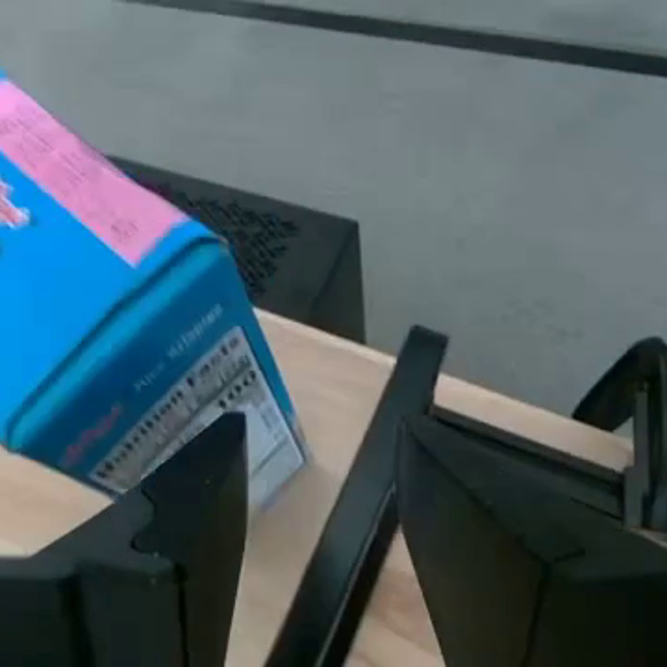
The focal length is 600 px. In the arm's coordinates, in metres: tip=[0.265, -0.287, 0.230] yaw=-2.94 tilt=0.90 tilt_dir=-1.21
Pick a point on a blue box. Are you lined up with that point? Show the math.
Blue box: at (58, 278)
Spot straight below the gripper: (349, 514)
Error right in the image: about -0.037 m
Error up in the image: about 0.015 m
Image right, in the arm's axes = (cos(yaw), sin(yaw)) = (cos(-2.94), sin(-2.94)) = (-0.980, -0.200)
Image up, in the arm's axes = (-sin(yaw), cos(yaw)) = (0.200, -0.980)
Move = error right * image right + error up * image up = -0.037 * (-0.980, -0.200) + 0.015 * (0.200, -0.980) = (0.039, -0.007) m
New position = tip + move = (0.265, -0.287) + (0.039, -0.007) = (0.304, -0.294) m
Length of the move = sqrt(0.039^2 + (-0.007)^2) = 0.040 m
Lined up (within 0.02 m)? 0.040 >= 0.02, so no
